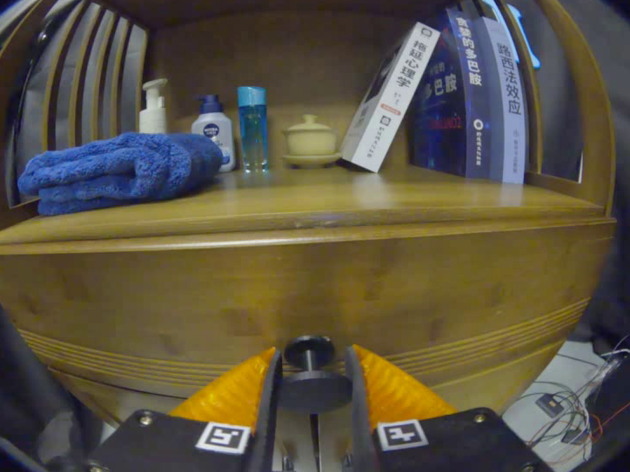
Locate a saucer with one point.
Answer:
[312, 162]

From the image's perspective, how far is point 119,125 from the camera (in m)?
0.342

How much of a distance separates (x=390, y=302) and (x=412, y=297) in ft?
0.039

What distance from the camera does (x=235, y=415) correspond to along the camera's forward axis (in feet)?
0.250

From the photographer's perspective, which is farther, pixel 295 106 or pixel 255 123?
pixel 295 106

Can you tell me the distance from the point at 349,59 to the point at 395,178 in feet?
1.049

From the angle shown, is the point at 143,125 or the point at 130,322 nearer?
the point at 130,322

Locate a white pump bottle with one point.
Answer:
(153,106)

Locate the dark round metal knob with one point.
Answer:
(311, 353)

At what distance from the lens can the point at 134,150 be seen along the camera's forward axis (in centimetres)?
16.7

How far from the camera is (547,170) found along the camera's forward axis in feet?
0.769

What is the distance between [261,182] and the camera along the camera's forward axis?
0.803 feet

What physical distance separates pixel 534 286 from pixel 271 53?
1.681 ft

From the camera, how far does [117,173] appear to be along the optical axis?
6.67 inches

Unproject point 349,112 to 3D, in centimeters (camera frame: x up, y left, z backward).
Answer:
(23.8, -5.7, -43.6)

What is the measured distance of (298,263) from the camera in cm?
12.4

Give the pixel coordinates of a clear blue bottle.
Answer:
(252, 127)

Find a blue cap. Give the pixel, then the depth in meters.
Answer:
(211,103), 0.361 meters

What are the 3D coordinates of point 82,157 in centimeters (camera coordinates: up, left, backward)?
(7.6, 19.0, -16.6)

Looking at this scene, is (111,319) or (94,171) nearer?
(111,319)

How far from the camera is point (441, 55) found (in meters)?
0.259

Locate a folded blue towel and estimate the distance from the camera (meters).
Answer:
(119, 170), 0.168 meters

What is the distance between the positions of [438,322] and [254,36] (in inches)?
21.14
